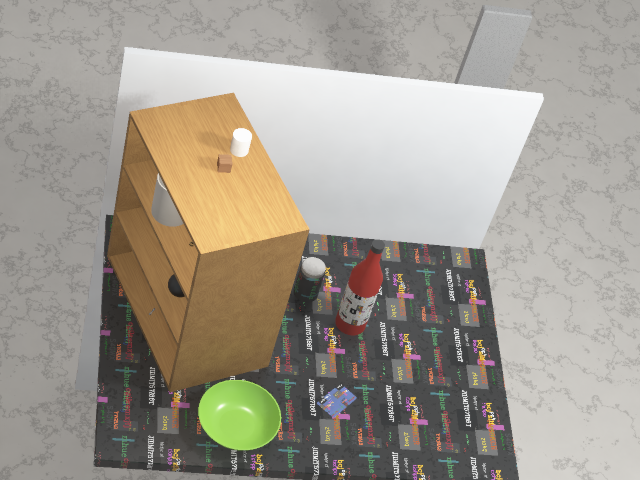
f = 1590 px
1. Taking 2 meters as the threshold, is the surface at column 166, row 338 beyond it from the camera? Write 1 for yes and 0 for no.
1
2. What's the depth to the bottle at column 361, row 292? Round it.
About 3.7 meters.
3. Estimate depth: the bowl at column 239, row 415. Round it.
About 3.6 meters.
